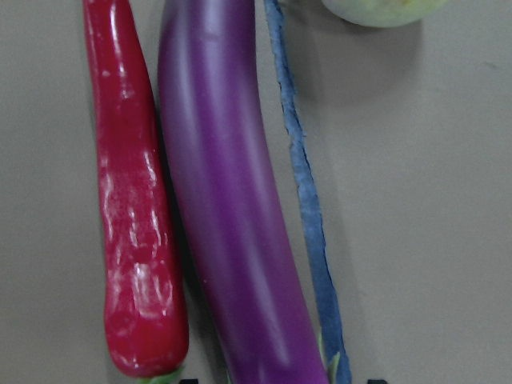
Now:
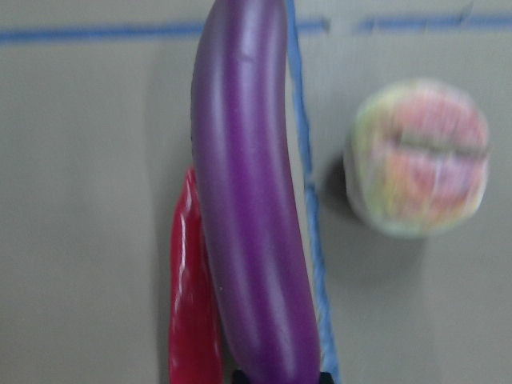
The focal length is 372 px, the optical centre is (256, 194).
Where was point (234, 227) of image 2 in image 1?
moved
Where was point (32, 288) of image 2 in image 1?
out of view
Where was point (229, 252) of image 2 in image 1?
moved
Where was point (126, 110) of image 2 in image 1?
out of view
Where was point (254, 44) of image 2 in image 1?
moved
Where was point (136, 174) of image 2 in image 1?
out of view
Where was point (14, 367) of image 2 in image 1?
out of view
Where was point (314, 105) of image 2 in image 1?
out of view
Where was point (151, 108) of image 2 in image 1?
out of view
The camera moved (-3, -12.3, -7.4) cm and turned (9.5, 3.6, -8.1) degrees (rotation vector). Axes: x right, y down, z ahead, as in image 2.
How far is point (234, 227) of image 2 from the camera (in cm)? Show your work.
Same point in image 1: it moved, so can't triangulate
Estimated depth ≈ 14.3 cm
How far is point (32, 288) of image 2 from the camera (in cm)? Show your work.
Same point in image 1: out of view, so can't triangulate
Estimated depth ≈ 24.9 cm
